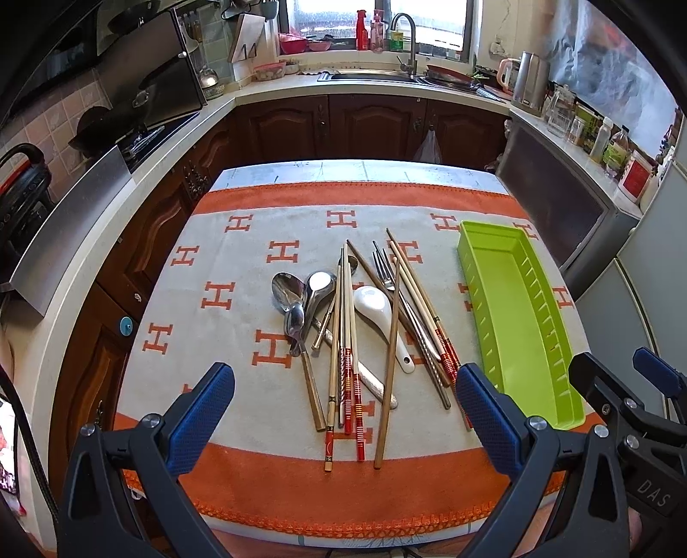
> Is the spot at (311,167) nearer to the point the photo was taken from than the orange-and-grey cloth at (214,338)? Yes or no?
No.
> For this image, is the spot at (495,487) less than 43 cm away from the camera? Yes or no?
Yes.
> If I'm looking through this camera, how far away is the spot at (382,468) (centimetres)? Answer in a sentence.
That's 21.2 cm.
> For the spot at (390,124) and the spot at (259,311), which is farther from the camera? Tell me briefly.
the spot at (390,124)
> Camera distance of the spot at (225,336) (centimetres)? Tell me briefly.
Looks like 29.8 cm.
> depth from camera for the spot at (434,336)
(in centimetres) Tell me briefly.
Estimated at 28.7 cm.
